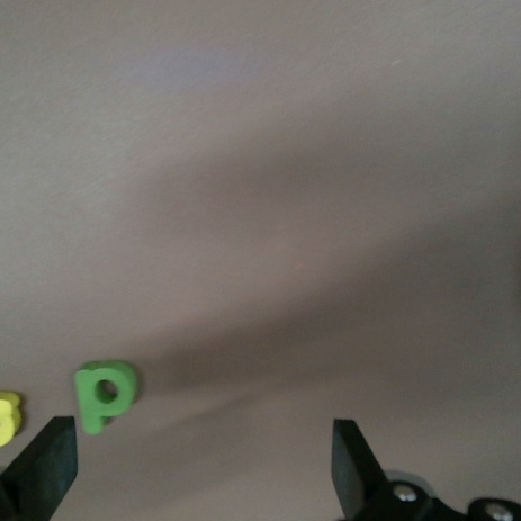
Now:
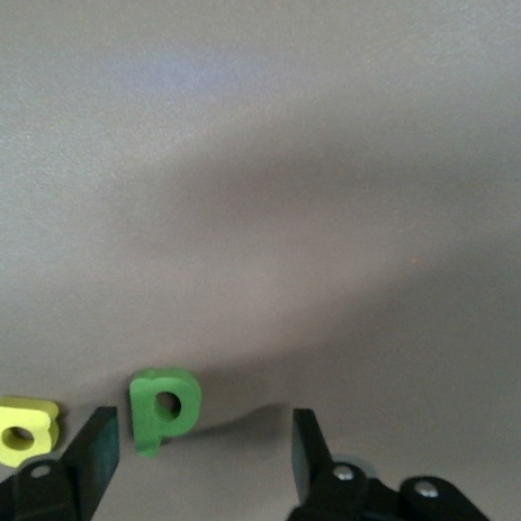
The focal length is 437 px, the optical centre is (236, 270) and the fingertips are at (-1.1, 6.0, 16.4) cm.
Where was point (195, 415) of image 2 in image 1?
[131, 398]
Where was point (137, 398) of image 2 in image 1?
[81, 386]
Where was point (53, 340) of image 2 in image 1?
[12, 341]
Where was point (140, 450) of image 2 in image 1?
[85, 428]
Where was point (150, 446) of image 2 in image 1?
[93, 425]
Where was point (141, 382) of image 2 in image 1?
[83, 372]
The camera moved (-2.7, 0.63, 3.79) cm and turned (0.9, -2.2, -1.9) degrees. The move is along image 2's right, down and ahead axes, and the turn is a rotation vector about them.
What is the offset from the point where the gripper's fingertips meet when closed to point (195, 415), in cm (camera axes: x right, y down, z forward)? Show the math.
Match in image 1: (131, 398)
Lens distortion: small
Corrected for the turn = (131, 398) rotated by (-0.9, 2.2, 1.9) degrees = (144, 401)
Parallax in x = 144 − 195 = -51 px
Pixels from centre = 144 − 236 = -92 px
Depth = (focal length × move right − pixels from centre × move ahead) / parallax = (437 × (-2.7) − (-92) × 3.79) / (-51) = (-1179.9 − (-348.68)) / (-51) = -831.22 / (-51) = 16.3 cm
Right of the camera = (x − centre x) × depth / focal length = (195 − 236) × 16.3 / 437 = -1.5 cm
Down from the camera = (y − centre y) × depth / focal length = (415 − 270) × 16.3 / 437 = 5.4 cm
From the fingertips = (right, down, depth) − fingertips = (-1.5, 5.4, 16.3) − (-1.1, 6.0, 16.4) = (-0.4, -0.6, -0.1) cm
If I closed now, would that point be between the fingertips? yes
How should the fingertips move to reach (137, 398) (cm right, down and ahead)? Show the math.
Match in image 1: (81, 386)
Lens distortion: small
Corrected for the turn = (81, 386) rotated by (-0.9, 2.2, 1.9) degrees = (95, 387)
Parallax in x = 95 − 137 = -42 px
Pixels from centre = 95 − 236 = -141 px
Depth = (focal length × move right − pixels from centre × move ahead) / parallax = (437 × (-2.7) − (-141) × 3.79) / (-42) = (-1179.9 − (-534.39)) / (-42) = -645.51 / (-42) = 15.4 cm
Right of the camera = (x − centre x) × depth / focal length = (137 − 236) × 15.4 / 437 = -3.5 cm
Down from the camera = (y − centre y) × depth / focal length = (398 − 270) × 15.4 / 437 = 4.5 cm
From the fingertips = (right, down, depth) − fingertips = (-3.5, 4.5, 15.4) − (-1.1, 6.0, 16.4) = (-2.4, -1.5, -1.0) cm
If I closed now, would that point be between the fingertips? maybe
